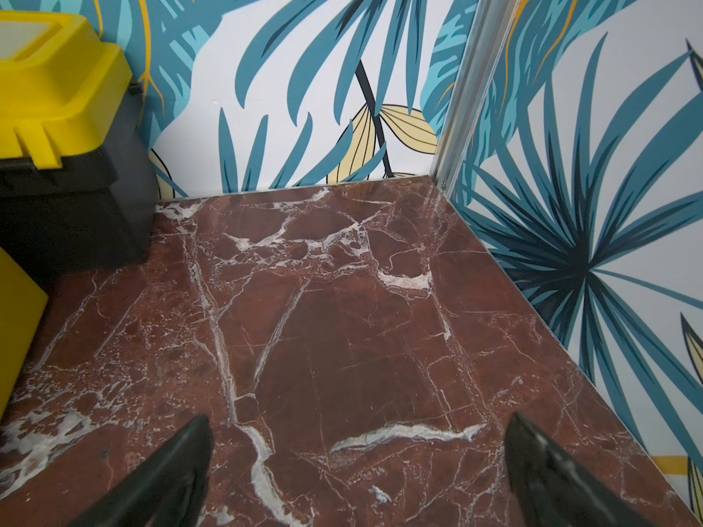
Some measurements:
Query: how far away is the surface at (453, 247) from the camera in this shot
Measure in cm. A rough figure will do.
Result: I'd say 39 centimetres.
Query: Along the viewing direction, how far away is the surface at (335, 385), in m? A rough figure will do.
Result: Estimated at 0.26 metres.
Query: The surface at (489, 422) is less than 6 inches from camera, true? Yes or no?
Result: no
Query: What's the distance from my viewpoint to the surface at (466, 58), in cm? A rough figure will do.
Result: That's 41 centimetres.
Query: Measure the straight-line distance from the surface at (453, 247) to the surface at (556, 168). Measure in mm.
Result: Roughly 142 millimetres.
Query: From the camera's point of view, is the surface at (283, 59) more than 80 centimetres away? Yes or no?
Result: no
